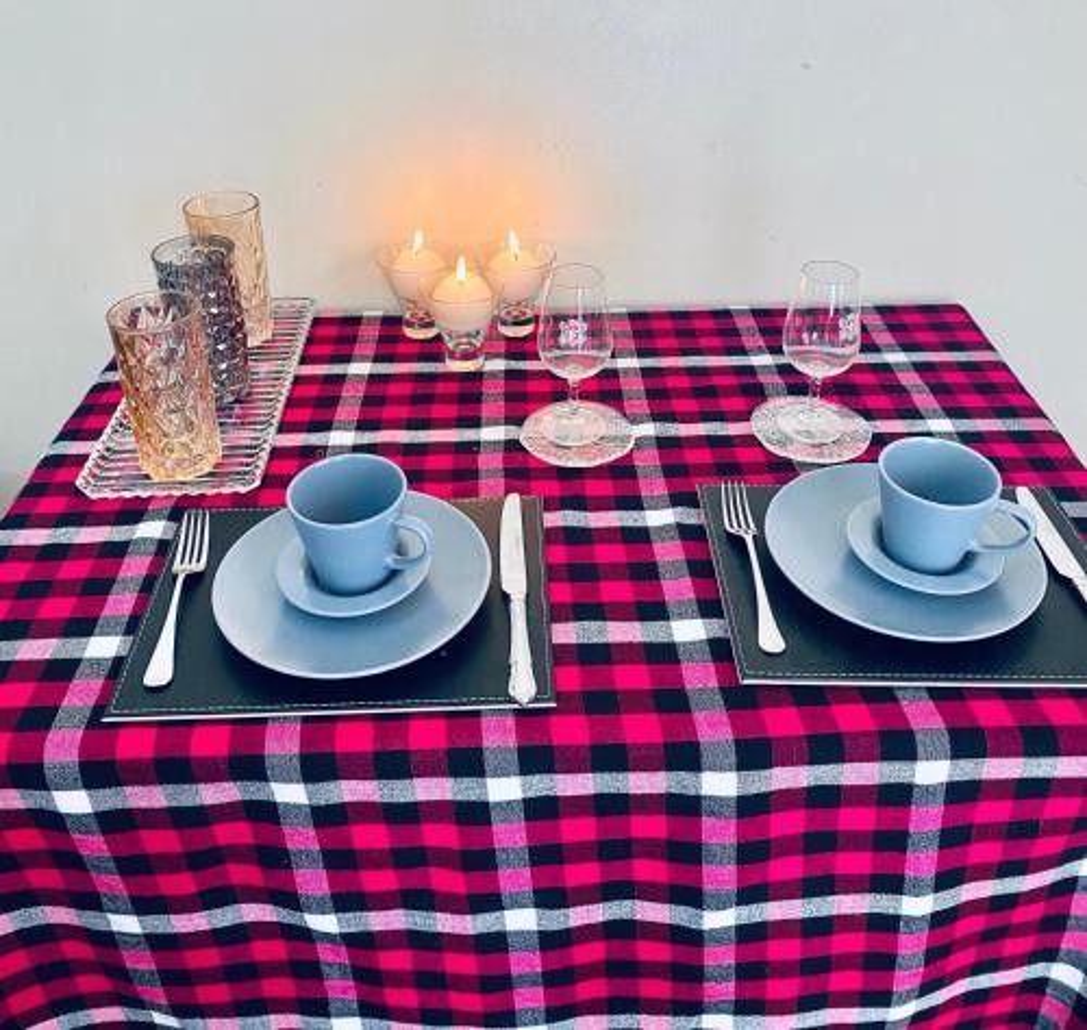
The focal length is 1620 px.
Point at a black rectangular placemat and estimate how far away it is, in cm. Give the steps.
Location: (370, 694)
Edge pixels: (122, 672), (548, 624)
Span in pixels = sqrt((548 - 122)^2 + (672 - 624)^2) = 429 px
Physical span ≈ 35.7 cm
Distance = focal length * physical span / span in pixels = 1620 * 35.7 / 429 = 134.8 cm
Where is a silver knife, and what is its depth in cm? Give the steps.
Location: (516, 600)
Edge pixels: (511, 494), (522, 702)
Span in pixels = sqrt((522 - 511)^2 + (702 - 494)^2) = 208 px
Physical span ≈ 18.3 cm
Distance = focal length * physical span / span in pixels = 1620 * 18.3 / 208 = 142.5 cm
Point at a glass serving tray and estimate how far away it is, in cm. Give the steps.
Location: (233, 424)
Edge pixels: (88, 496), (311, 320)
Span in pixels = sqrt((311 - 88)^2 + (496 - 320)^2) = 284 px
Physical span ≈ 29.2 cm
Distance = focal length * physical span / span in pixels = 1620 * 29.2 / 284 = 166.6 cm
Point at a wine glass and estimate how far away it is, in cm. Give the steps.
Location: (575, 363)
Edge pixels: (572, 266), (577, 466)
Span in pixels = sqrt((577 - 572)^2 + (466 - 266)^2) = 200 px
Physical span ≈ 20.3 cm
Distance = focal length * physical span / span in pixels = 1620 * 20.3 / 200 = 164.4 cm
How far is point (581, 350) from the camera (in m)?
1.645
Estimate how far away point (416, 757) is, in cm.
131.0
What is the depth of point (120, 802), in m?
1.319
